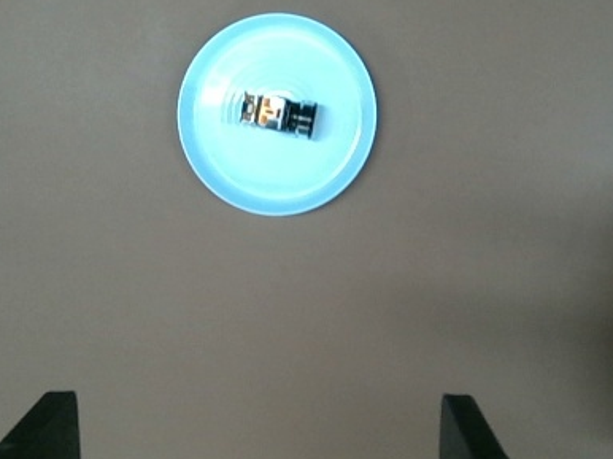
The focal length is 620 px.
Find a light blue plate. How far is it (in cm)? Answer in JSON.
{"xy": [285, 54], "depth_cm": 57.5}
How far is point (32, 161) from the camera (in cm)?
61.5
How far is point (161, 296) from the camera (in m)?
0.613
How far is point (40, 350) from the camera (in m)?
0.631
